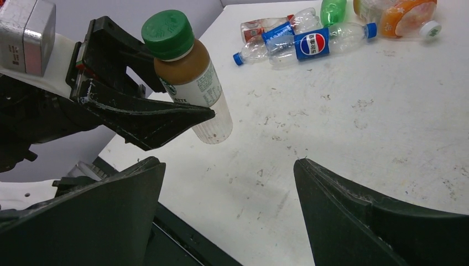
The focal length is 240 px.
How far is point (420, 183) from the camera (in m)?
0.339
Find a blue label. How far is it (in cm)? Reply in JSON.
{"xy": [311, 41], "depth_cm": 53.1}
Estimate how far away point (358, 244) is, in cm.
7.5
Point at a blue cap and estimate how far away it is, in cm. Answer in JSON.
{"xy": [236, 56], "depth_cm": 64.7}
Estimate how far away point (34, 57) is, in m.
0.169
